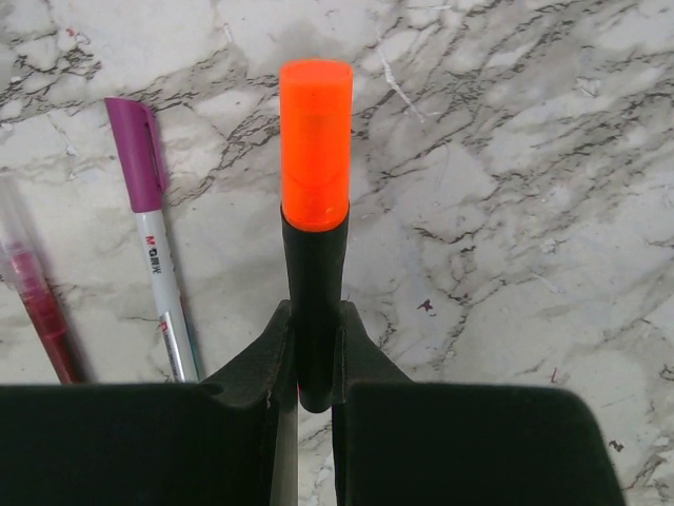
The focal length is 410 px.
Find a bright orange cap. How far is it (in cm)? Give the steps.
Pixel: (317, 86)
Edges: (316, 59), (316, 231)
Apparent size = 231 − 59 = 172 px
Actual size ≈ 3.7 cm
Distance from the camera = focal length × actual size ÷ apparent size = 410 × 3.7 ÷ 172 = 8.8 cm
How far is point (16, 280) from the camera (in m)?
0.16
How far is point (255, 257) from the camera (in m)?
0.17
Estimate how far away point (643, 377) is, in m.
0.21
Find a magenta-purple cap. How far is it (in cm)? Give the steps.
Pixel: (132, 120)
Edges: (127, 99), (154, 210)
Apparent size = √((154 − 127)² + (210 − 99)²) = 114 px
Actual size ≈ 4.1 cm
Distance from the camera = focal length × actual size ÷ apparent size = 410 × 4.1 ÷ 114 = 14.7 cm
